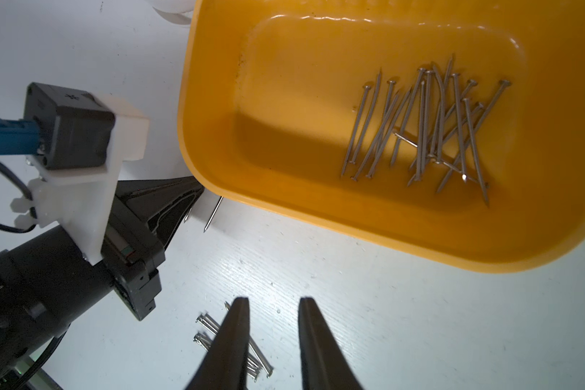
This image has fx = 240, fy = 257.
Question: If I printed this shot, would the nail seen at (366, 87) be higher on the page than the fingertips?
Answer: Yes

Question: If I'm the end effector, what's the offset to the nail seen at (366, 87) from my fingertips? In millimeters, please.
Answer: Right by 75 mm, up by 57 mm, forward by 142 mm

